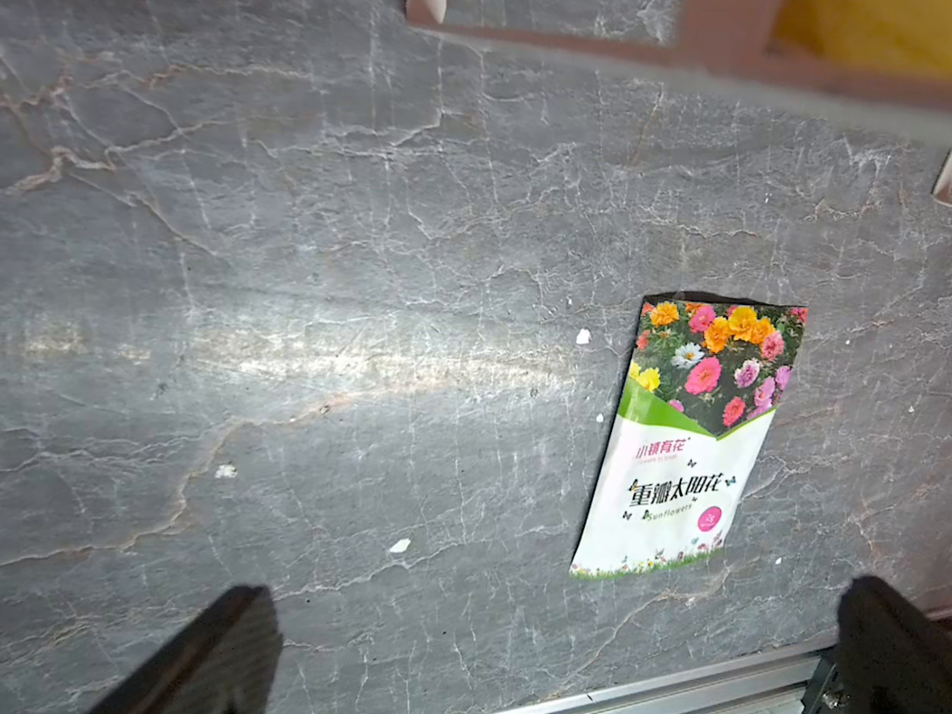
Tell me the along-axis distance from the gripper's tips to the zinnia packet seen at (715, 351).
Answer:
17.3 centimetres
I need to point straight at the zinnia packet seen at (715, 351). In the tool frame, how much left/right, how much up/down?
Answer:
Right: 7.6 centimetres / down: 6.8 centimetres
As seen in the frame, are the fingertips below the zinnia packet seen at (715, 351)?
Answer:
Yes
